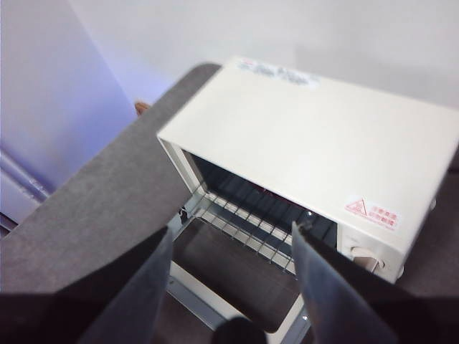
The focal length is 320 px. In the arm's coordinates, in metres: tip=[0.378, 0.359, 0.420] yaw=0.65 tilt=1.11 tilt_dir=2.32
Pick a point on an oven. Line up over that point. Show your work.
Oven: pixel (323, 151)
Where the gripper would land: below the picture
Offset right in the picture ≈ 0.075 m
Offset up in the picture ≈ 0.203 m
Picture right, in the arm's axes = (cos(yaw), sin(yaw)) = (cos(0.65), sin(0.65)) = (0.796, 0.605)
Picture up, in the arm's axes = (-sin(yaw), cos(yaw)) = (-0.605, 0.796)
Move = offset right × picture right + offset up × picture up = 0.075 × (0.796, 0.605) + 0.203 × (-0.605, 0.796) = (-0.063, 0.207) m
New position = tip + move = (0.378, 0.359) + (-0.063, 0.207) = (0.315, 0.566) m
Length of the move = √((-0.063)² + 0.207²) = 0.216 m
Already lined up (within 0.02 m)? 0.216 ≥ 0.02, so no
